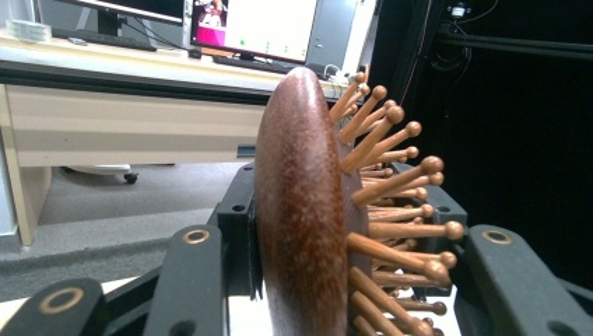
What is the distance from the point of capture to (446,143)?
52.11 inches

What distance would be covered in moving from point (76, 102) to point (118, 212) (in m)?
0.582

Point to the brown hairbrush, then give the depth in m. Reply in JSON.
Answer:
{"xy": [308, 210], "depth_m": 0.065}

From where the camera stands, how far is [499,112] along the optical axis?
1.125 m

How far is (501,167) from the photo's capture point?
1.139 meters

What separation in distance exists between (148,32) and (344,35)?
152.34 inches

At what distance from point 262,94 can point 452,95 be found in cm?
83.2

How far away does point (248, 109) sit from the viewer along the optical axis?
4.394 feet

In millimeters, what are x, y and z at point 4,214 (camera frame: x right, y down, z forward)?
(-1017, 162, 1051)

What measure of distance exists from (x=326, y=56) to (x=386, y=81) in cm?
391.2

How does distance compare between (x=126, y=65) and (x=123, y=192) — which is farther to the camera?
(x=123, y=192)

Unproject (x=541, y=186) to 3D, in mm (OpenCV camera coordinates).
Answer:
(836, 63, 1028)

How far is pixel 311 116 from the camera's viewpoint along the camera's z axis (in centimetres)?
7.5

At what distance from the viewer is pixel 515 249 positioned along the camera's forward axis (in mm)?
70

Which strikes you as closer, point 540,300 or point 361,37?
point 540,300

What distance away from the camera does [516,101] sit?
1.069m

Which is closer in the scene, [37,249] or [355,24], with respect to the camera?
[37,249]

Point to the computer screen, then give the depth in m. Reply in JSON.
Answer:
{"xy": [276, 25], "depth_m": 1.557}

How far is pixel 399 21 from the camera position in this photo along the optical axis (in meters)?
1.172
